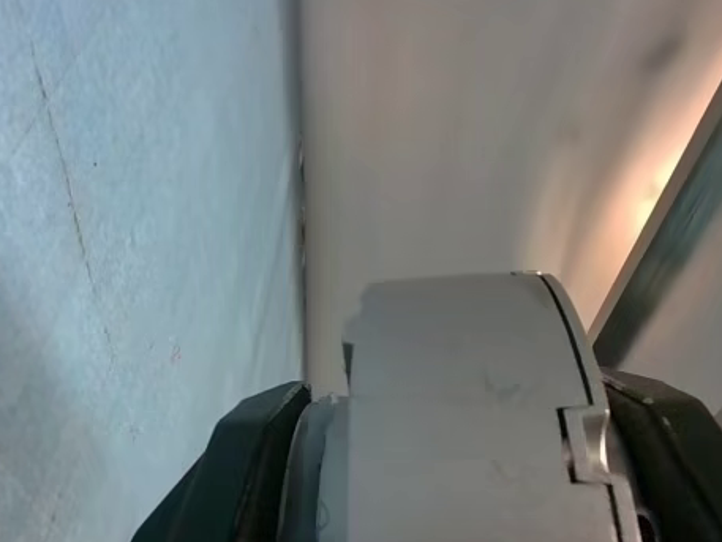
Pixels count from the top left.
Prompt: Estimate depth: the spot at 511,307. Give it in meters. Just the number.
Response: 0.086

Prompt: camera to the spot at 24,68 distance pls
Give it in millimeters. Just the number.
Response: 142

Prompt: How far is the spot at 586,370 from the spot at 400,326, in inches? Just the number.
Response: 1.0

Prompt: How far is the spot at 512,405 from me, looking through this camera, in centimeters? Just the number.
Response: 7.0

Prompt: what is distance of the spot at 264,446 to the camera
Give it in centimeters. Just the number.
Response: 7.3

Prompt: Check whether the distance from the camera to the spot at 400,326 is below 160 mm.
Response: Yes

